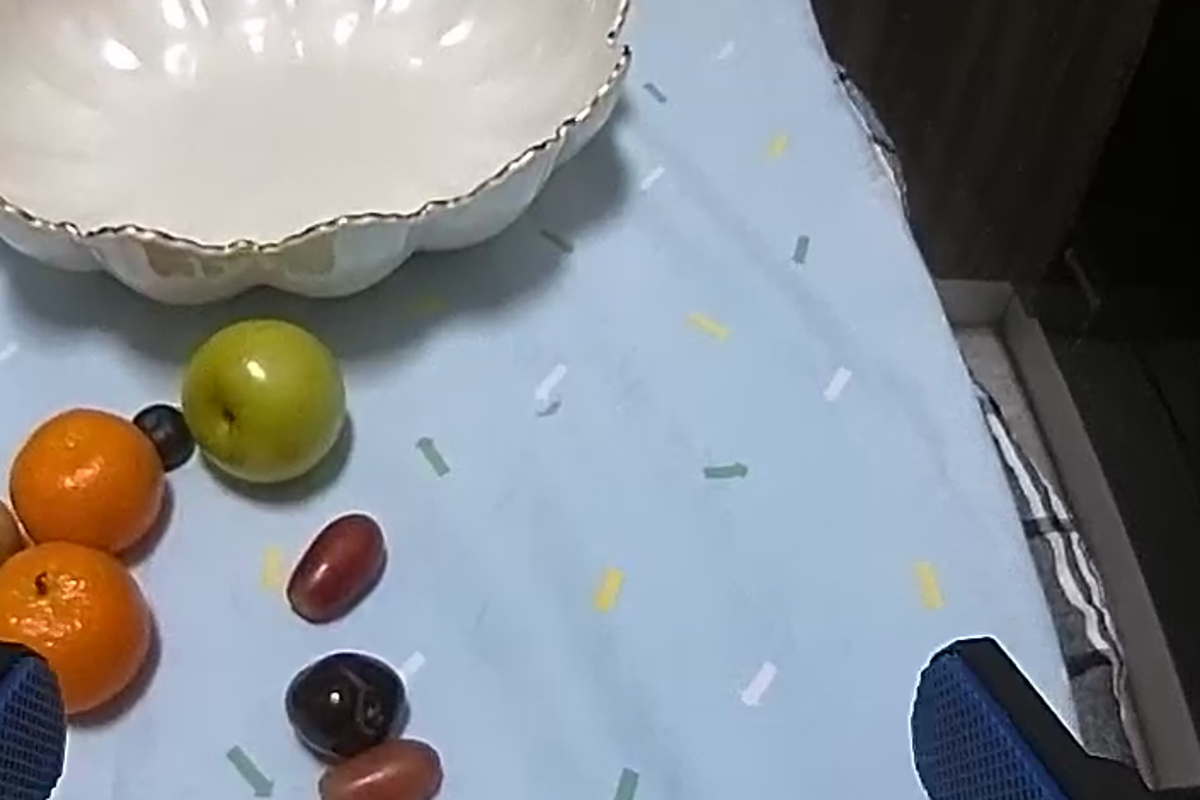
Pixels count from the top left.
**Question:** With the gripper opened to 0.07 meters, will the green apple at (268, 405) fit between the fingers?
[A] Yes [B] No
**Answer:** [A] Yes

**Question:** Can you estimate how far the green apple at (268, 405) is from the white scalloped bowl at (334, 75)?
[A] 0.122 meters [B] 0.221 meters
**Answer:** [B] 0.221 meters

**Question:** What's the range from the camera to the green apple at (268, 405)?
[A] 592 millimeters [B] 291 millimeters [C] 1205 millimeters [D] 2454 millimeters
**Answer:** [B] 291 millimeters

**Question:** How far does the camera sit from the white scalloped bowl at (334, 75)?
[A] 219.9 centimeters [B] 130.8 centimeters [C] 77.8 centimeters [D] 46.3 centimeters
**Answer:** [D] 46.3 centimeters

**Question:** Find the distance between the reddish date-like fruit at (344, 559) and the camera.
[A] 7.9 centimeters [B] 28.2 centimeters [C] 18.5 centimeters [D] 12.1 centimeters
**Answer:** [B] 28.2 centimeters

